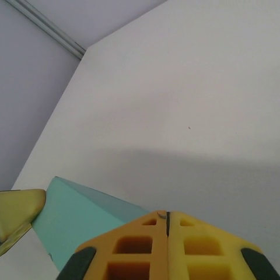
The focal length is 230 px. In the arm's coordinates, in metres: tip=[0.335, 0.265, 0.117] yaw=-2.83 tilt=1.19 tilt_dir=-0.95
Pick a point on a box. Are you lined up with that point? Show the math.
Box: at (80, 221)
Going straight down, the gripper lands at: (260, 257)
Error right in the image ~ -0.078 m
Error up in the image ~ 0.017 m
Image right, in the arm's axes = (cos(yaw), sin(yaw)) = (cos(-2.83), sin(-2.83)) = (-0.952, -0.307)
Image up, in the arm's axes = (-sin(yaw), cos(yaw)) = (0.307, -0.952)
Move = error right * image right + error up * image up = -0.078 * (-0.952, -0.307) + 0.017 * (0.307, -0.952) = (0.079, 0.008) m
New position = tip + move = (0.335, 0.265) + (0.079, 0.008) = (0.414, 0.273) m
Distance to move = sqrt(0.079**2 + 0.008**2) = 0.079 m
Lined up (within 0.02 m)? 0.079 >= 0.02, so no
